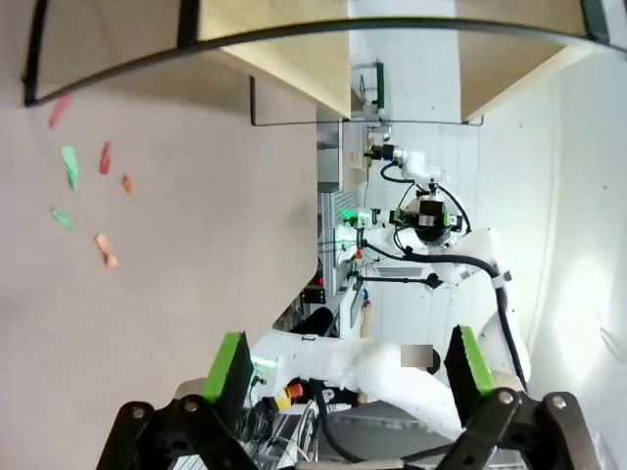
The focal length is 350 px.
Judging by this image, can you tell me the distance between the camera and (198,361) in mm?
437

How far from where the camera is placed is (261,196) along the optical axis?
2.084ft

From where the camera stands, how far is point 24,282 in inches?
7.60

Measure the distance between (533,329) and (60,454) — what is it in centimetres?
392.4

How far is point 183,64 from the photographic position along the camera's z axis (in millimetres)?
357

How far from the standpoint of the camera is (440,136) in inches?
116.21

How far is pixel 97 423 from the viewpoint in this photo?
0.837 feet

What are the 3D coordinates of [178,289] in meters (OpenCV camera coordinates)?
(-0.168, 0.043, 0.395)

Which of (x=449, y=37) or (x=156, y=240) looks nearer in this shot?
(x=156, y=240)

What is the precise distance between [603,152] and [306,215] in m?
3.06

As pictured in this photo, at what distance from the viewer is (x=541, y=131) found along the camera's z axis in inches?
105.47

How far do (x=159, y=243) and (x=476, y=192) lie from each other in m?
3.13

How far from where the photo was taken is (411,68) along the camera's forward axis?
2.68 metres

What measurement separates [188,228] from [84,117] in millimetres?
198

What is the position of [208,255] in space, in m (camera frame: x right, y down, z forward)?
(-0.152, 0.002, 0.461)

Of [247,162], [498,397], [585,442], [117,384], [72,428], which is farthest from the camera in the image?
[247,162]

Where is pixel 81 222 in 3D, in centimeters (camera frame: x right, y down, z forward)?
(-20.0, -2.6, 24.9)

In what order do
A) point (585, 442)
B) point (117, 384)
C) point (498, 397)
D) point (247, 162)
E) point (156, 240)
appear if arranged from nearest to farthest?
point (585, 442) < point (498, 397) < point (117, 384) < point (156, 240) < point (247, 162)

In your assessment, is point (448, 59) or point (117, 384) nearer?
point (117, 384)

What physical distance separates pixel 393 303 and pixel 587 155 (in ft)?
7.98

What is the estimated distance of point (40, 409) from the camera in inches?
7.67

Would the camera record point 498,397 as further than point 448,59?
No

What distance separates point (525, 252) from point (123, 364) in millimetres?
3493
